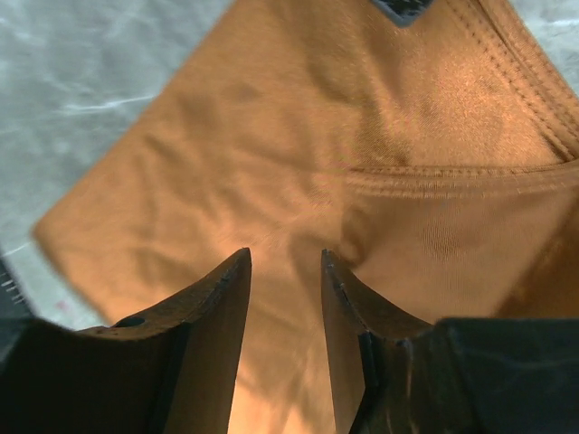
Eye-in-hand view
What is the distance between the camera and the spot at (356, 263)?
17.3 centimetres
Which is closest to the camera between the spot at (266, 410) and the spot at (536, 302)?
the spot at (536, 302)
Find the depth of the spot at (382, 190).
16.0 centimetres
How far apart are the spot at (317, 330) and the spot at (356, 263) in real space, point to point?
4.3 centimetres
